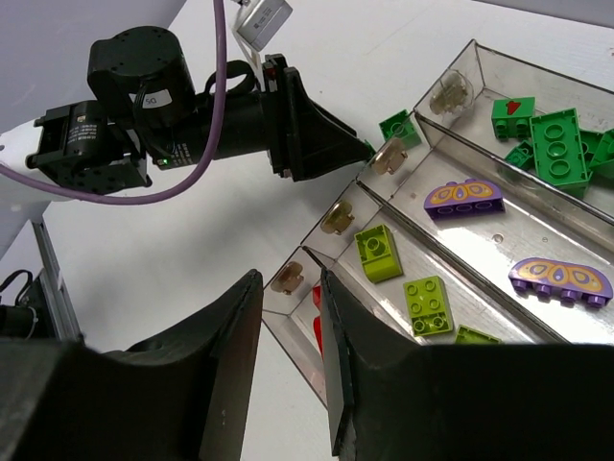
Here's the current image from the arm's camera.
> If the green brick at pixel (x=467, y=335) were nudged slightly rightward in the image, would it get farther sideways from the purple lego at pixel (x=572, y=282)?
no
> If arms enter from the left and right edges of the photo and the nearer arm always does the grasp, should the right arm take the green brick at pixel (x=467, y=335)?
yes
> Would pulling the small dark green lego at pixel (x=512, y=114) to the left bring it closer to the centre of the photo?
yes
